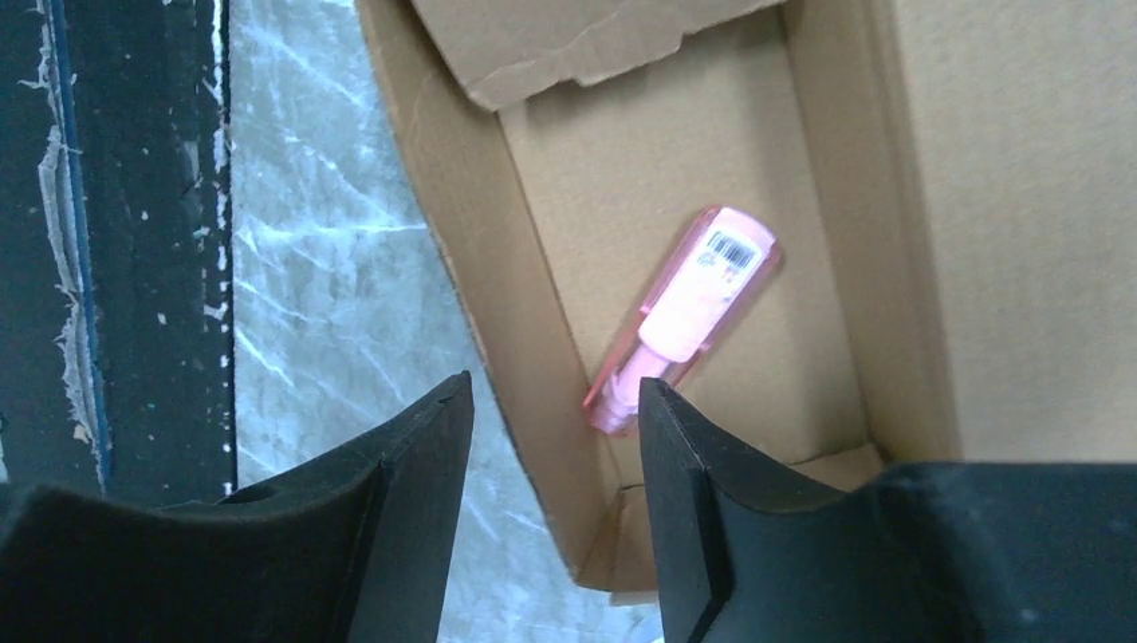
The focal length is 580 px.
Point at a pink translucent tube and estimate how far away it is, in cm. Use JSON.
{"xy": [724, 261], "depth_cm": 17.0}
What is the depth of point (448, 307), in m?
0.209
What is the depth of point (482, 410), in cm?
21.9
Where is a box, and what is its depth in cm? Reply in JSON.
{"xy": [913, 130], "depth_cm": 12.1}
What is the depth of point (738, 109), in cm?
17.1
